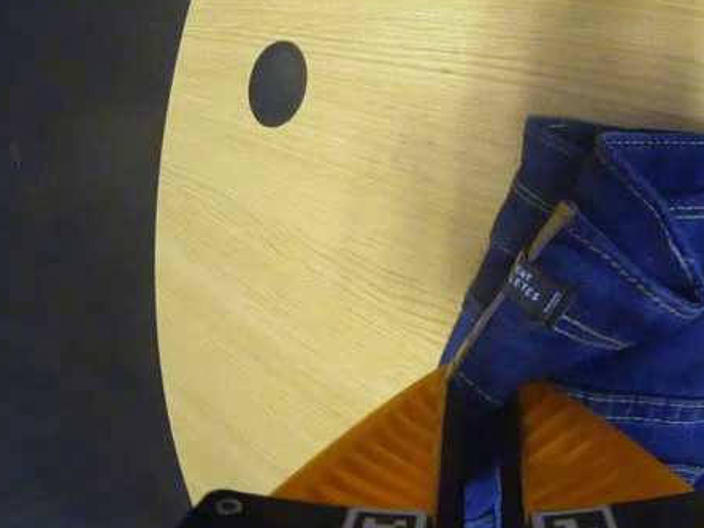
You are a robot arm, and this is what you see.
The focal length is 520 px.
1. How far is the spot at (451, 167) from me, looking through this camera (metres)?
Roughly 0.211 metres.
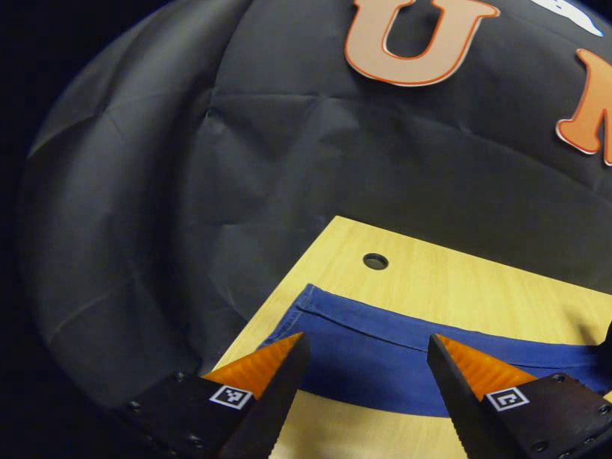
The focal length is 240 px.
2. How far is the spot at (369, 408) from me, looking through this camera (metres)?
Roughly 0.214 metres.
